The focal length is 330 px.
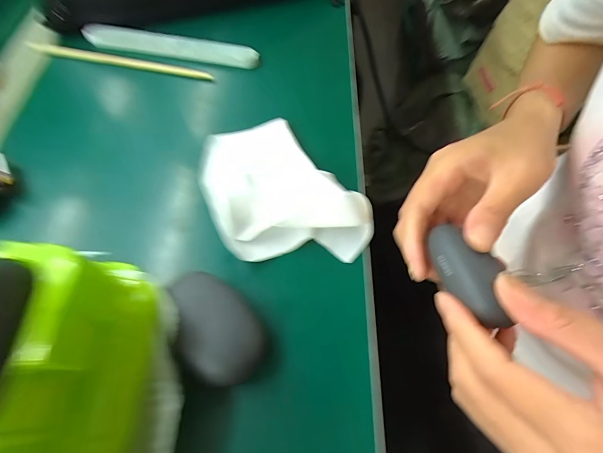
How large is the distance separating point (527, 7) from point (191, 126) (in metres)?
0.812

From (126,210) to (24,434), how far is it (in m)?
0.559

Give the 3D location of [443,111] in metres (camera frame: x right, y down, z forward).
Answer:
(0.469, -0.381, 1.085)

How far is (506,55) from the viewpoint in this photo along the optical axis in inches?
33.32

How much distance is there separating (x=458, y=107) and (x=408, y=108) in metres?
0.157

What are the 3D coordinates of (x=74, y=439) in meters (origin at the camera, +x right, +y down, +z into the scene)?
(-0.087, 0.081, 0.125)

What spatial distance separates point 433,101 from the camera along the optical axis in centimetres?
110.6

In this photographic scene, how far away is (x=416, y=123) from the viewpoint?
1127 mm

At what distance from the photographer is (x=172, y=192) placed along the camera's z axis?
63.6cm

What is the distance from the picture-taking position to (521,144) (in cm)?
20.0

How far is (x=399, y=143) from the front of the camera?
3.725ft

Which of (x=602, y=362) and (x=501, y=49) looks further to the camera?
(x=501, y=49)

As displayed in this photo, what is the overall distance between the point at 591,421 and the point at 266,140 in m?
0.239

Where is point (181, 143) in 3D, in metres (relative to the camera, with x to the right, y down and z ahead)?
(-0.209, -0.144, 0.572)

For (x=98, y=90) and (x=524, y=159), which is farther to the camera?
(x=98, y=90)

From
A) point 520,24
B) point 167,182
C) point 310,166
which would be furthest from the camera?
point 520,24

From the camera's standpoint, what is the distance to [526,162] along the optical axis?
19.5 cm

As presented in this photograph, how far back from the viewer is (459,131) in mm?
1038

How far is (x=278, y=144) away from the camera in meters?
0.256

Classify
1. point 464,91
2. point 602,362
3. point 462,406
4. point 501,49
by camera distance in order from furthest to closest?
point 464,91 > point 501,49 > point 462,406 > point 602,362

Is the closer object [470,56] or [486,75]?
[486,75]

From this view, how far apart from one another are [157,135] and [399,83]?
0.964 metres

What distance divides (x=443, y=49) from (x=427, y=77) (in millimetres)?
106
